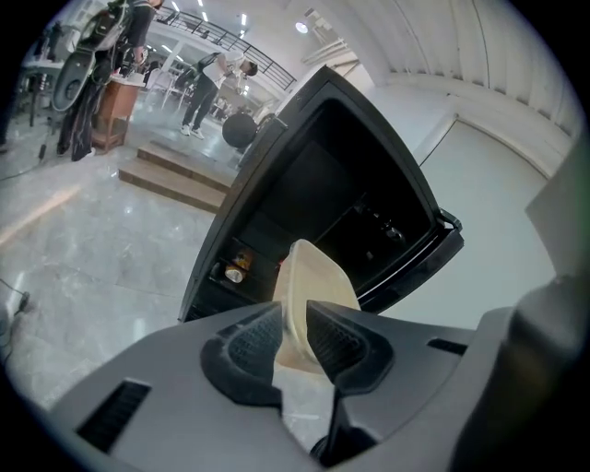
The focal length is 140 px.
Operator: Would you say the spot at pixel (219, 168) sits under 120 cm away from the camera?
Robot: no
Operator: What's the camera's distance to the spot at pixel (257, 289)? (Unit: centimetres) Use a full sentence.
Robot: The camera's distance to the spot at pixel (257, 289) comes out to 47.1 cm.
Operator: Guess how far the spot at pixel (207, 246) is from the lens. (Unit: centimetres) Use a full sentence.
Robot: The distance from the camera to the spot at pixel (207, 246) is 29.2 cm.
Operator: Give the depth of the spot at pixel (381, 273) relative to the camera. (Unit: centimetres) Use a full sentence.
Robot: The spot at pixel (381, 273) sits 29.9 cm from the camera.
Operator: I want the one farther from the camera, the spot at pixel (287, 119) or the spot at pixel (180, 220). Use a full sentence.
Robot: In this photo, of the spot at pixel (287, 119) and the spot at pixel (180, 220), the more distant one is the spot at pixel (180, 220).
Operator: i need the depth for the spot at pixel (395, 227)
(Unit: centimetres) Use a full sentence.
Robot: The scene depth at the spot at pixel (395, 227) is 29.2 cm.
